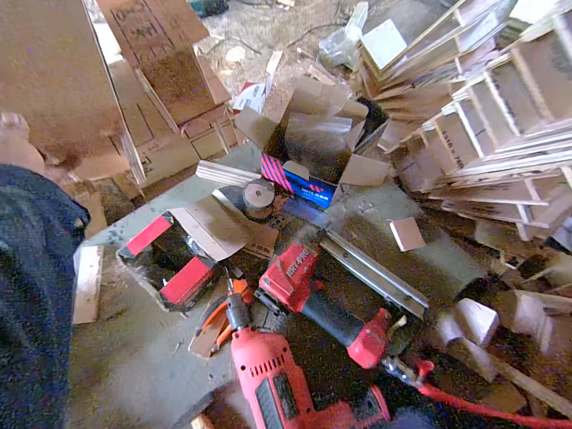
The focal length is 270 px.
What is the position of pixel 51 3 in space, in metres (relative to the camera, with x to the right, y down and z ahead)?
(-0.309, -0.278, 0.361)

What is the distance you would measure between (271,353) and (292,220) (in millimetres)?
222

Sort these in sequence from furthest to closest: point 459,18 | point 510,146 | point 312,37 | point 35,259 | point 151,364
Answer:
point 312,37, point 459,18, point 151,364, point 510,146, point 35,259

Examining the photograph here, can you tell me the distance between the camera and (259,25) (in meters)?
1.095

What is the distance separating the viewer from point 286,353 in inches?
14.53

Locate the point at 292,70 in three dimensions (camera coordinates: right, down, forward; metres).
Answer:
(0.021, -0.499, 0.949)

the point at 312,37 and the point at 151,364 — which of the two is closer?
the point at 151,364

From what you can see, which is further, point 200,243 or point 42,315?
point 200,243

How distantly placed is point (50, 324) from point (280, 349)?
25.2 centimetres

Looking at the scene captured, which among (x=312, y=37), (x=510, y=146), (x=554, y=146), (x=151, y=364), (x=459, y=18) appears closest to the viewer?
(x=554, y=146)

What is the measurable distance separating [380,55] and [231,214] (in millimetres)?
539

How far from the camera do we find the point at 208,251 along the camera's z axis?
0.397 meters

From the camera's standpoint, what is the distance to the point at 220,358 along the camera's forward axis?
41.3 cm

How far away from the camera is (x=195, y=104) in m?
0.504

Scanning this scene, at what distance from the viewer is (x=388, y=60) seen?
66.0cm

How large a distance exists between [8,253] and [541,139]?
1.809 feet

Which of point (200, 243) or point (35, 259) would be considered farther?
point (200, 243)

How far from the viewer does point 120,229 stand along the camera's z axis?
48.4 cm

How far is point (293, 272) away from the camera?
0.403 meters

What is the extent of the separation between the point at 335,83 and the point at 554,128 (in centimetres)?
71.8

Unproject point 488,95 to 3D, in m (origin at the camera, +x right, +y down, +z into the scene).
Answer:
(0.251, -0.148, 0.340)

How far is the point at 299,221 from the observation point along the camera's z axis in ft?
1.639

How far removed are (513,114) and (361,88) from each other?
447 millimetres
